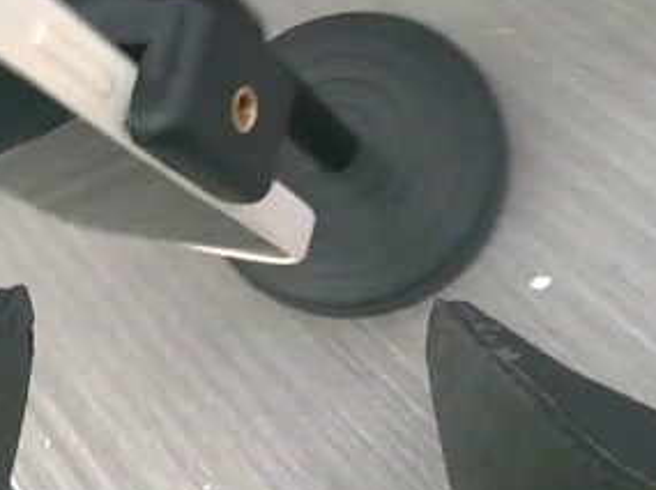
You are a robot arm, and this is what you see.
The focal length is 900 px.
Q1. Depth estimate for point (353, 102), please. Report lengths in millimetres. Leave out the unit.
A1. 327

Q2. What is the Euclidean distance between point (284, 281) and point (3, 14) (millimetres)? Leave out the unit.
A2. 215

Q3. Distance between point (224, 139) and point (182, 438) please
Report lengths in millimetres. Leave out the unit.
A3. 202

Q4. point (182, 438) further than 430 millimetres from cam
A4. No.

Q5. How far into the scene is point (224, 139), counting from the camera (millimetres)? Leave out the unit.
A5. 145

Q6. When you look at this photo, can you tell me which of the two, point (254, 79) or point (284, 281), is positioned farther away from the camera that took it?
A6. point (284, 281)

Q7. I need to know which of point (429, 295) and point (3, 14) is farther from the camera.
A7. point (429, 295)

